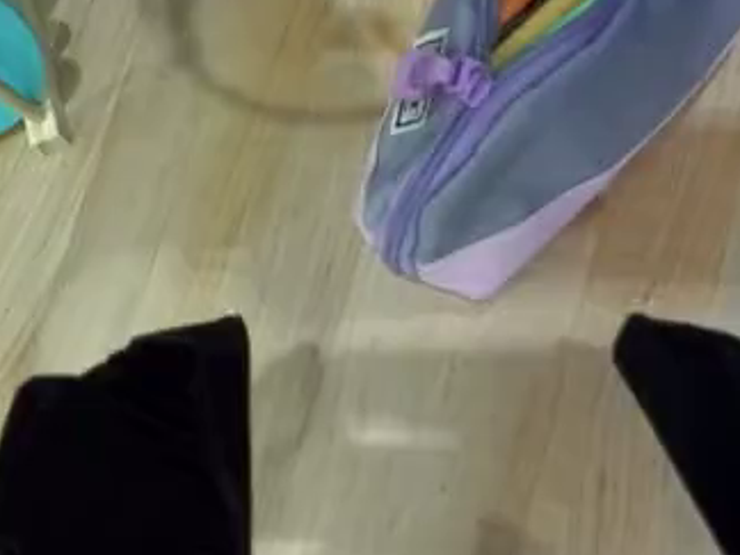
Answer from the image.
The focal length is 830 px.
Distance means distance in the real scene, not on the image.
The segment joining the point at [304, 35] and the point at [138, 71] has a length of 3.3 inches.
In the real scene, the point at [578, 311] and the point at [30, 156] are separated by 10.4 inches, point to point.
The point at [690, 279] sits 13.6 inches from the camera.
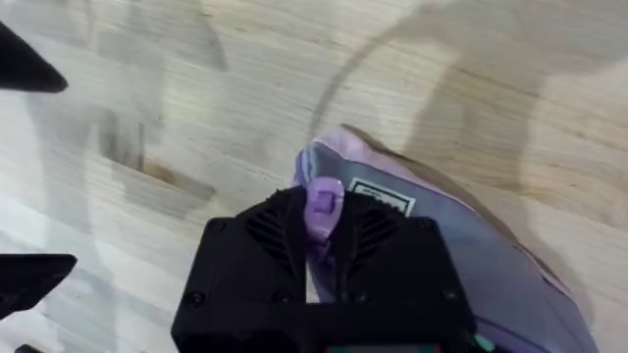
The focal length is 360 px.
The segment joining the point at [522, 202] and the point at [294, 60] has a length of 7.2 inches.
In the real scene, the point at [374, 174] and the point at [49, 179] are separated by 13.4 inches, point to point.
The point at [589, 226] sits 9.0 inches from the camera.
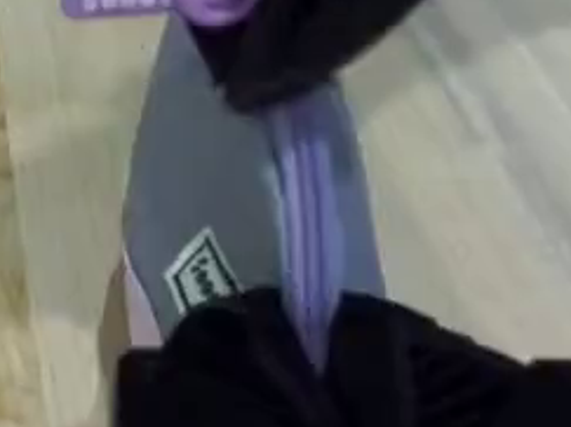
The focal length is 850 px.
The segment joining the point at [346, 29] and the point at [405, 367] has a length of 2.8 inches.
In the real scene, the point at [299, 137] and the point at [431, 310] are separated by 7.0 inches, point to point.
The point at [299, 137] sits 8.1 inches from the camera.
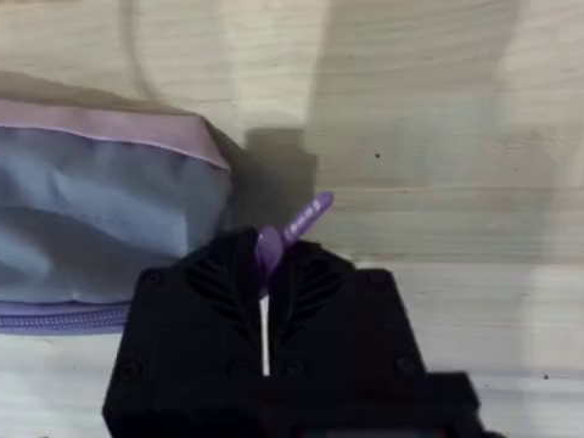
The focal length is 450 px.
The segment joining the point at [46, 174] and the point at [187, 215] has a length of 2.6 inches.
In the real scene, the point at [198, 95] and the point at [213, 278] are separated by 3.3 inches, point to point.
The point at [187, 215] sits 7.9 inches from the camera.
